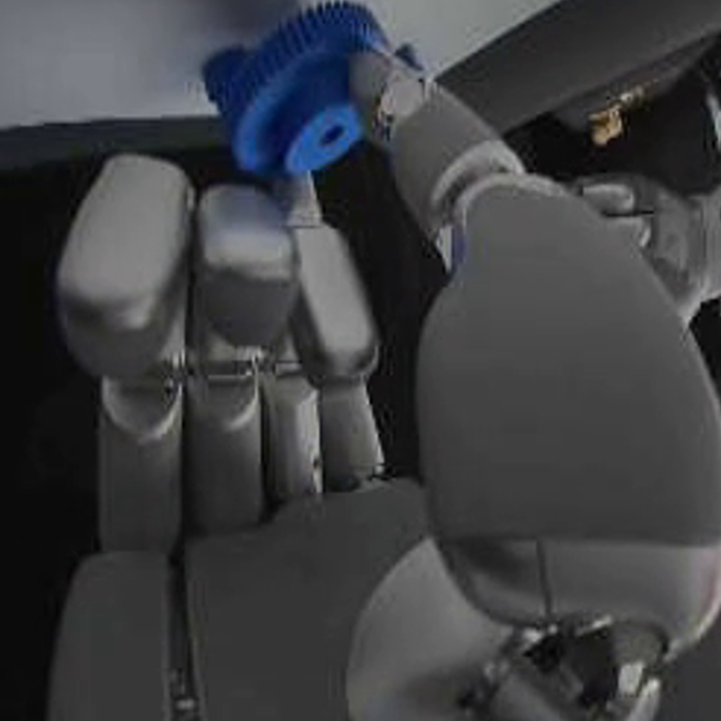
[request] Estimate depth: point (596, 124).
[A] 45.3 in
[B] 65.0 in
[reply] B
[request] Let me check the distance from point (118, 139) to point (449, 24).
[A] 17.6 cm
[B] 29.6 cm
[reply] A
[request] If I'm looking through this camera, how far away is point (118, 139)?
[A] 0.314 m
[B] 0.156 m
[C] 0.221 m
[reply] B
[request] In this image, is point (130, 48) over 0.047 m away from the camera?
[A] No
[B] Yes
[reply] B
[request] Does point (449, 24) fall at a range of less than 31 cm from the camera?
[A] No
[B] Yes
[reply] B
